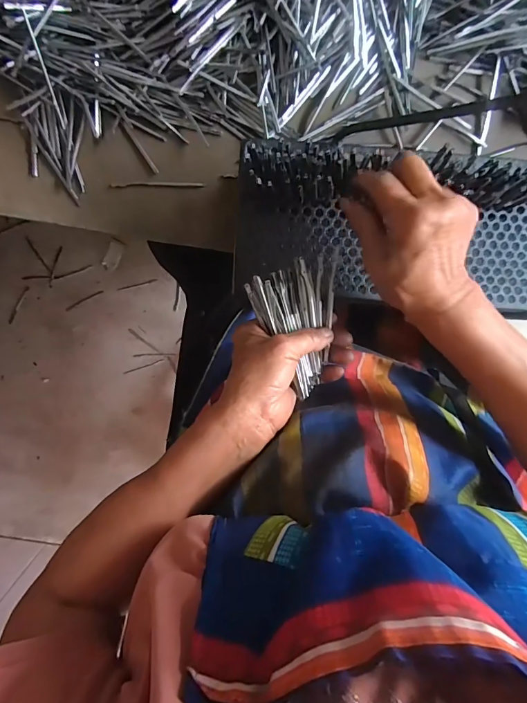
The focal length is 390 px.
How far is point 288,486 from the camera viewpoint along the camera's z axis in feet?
0.943

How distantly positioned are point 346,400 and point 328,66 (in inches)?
14.71

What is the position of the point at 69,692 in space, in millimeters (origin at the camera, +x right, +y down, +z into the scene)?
(-101, 177, 201)

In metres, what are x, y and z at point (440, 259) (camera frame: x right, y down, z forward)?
(0.131, -0.068, 0.286)

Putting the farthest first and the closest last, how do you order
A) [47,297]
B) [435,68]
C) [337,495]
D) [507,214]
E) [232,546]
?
[47,297], [435,68], [507,214], [337,495], [232,546]

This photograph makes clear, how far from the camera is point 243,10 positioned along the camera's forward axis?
1.344 feet

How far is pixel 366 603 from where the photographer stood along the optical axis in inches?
6.34

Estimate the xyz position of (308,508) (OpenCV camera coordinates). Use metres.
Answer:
(0.032, 0.112, 0.276)

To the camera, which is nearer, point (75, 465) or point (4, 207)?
point (4, 207)

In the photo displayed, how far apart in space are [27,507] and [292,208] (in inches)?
42.01

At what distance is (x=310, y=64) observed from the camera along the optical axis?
423 mm

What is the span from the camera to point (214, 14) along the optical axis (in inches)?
15.95

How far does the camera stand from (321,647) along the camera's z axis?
0.500 feet

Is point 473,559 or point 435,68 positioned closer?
point 473,559

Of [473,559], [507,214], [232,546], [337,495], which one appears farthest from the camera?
[507,214]

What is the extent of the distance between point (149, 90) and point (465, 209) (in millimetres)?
358

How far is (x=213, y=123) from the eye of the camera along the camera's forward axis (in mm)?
440

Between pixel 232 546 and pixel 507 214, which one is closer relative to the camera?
pixel 232 546

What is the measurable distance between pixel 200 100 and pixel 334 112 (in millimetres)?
153

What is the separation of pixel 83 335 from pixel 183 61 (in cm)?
71.2

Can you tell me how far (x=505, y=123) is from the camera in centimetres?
45.3

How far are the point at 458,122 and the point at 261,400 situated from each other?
1.317ft

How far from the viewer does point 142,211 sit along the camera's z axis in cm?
44.9
